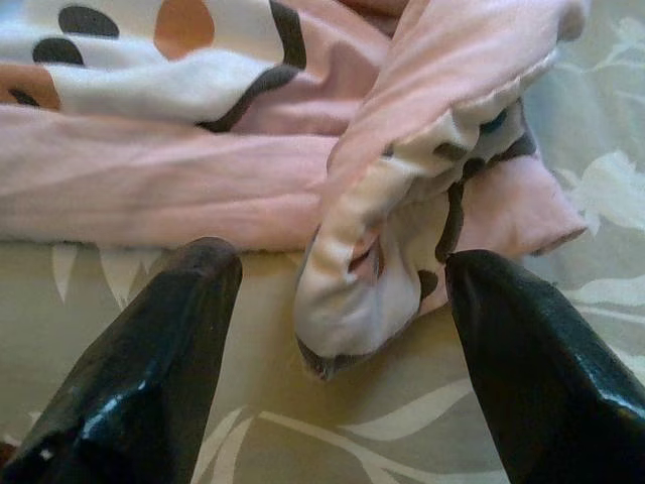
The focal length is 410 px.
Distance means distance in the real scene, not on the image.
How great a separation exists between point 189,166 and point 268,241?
0.040 meters

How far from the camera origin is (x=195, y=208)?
0.490 feet

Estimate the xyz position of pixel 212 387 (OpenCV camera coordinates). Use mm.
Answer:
(-21, 30, 82)

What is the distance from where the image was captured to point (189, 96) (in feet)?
0.504

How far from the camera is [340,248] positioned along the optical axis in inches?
4.11

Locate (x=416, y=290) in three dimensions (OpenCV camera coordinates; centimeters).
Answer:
(3.4, 1.8, 13.5)

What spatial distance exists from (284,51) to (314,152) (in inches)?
1.81

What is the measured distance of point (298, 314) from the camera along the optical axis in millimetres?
110

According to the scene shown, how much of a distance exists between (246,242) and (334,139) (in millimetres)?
52

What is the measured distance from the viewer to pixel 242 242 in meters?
0.155

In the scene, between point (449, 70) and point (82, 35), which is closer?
point (449, 70)

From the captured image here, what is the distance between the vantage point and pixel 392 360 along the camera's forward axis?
15.8cm

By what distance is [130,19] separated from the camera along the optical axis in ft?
0.552

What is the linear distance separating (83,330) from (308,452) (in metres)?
0.102

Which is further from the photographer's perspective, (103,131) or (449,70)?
(103,131)

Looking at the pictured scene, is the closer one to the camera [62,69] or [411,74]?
[411,74]

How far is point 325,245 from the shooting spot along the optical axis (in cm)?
10.5

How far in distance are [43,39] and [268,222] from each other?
114 millimetres

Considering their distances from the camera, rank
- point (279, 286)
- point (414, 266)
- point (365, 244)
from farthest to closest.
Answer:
point (279, 286), point (414, 266), point (365, 244)

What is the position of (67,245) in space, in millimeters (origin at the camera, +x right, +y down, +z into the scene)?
(-98, 3, 158)

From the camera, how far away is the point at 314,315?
4.22 inches

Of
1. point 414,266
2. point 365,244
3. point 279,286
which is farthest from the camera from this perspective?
point 279,286

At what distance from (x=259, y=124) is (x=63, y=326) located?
111 millimetres
